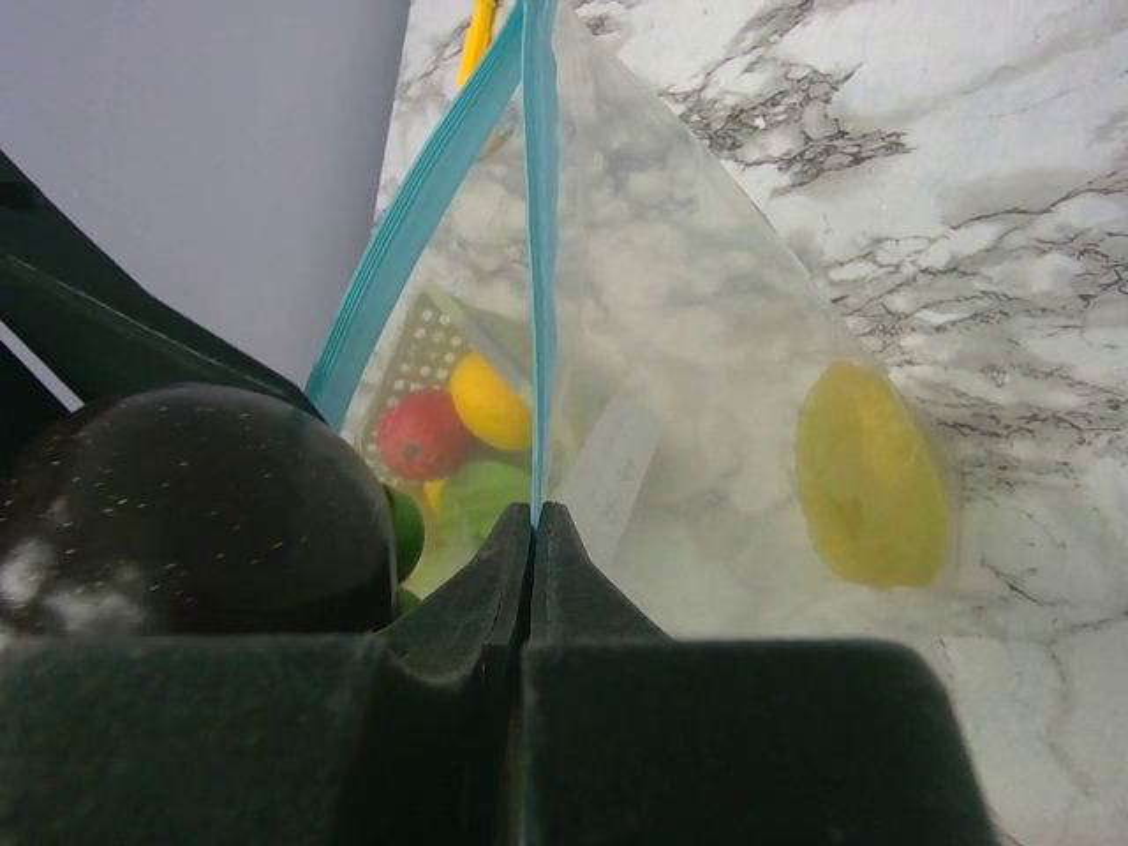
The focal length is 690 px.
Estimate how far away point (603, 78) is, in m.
0.476
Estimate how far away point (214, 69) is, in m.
0.651
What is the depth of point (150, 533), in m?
0.088
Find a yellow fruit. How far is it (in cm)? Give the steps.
Pixel: (868, 473)
Edge pixels: (850, 363), (888, 589)
Apparent size = √((888 - 850)² + (589 - 363)²) = 229 px
Actual size ≈ 9.7 cm
Distance from the camera = focal length × actual size / apparent size = 690 × 9.7 / 229 = 29.2 cm
